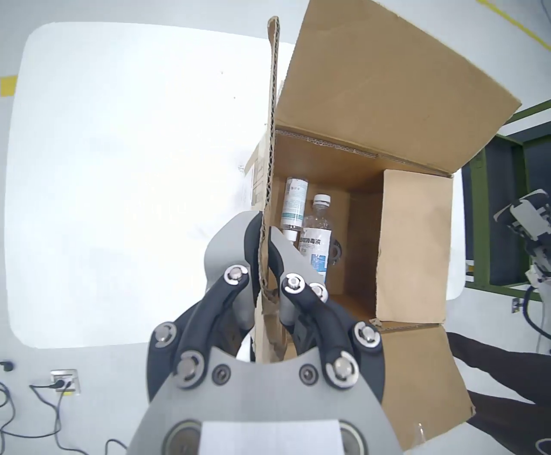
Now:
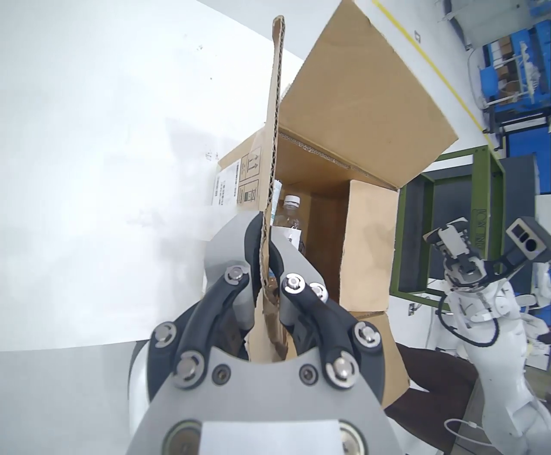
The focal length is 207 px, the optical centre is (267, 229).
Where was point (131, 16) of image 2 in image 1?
[159, 62]
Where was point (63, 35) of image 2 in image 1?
[111, 94]
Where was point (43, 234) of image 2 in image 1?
[119, 252]
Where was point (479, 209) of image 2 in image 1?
out of view
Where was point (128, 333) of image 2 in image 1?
hidden
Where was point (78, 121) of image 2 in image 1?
[133, 160]
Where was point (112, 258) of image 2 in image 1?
[170, 267]
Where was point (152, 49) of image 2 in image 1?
[180, 86]
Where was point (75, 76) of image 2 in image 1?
[126, 125]
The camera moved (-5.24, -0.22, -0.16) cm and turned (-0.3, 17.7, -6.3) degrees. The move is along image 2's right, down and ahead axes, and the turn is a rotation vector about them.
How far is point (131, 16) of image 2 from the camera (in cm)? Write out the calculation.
Same point in image 1: (159, 62)
Lens distortion: too large to triangulate
Depth by eye ≈ 28.9 cm
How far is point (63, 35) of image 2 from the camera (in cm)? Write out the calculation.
Same point in image 1: (111, 94)
Lens distortion: too large to triangulate
Depth by eye ≈ 24.7 cm
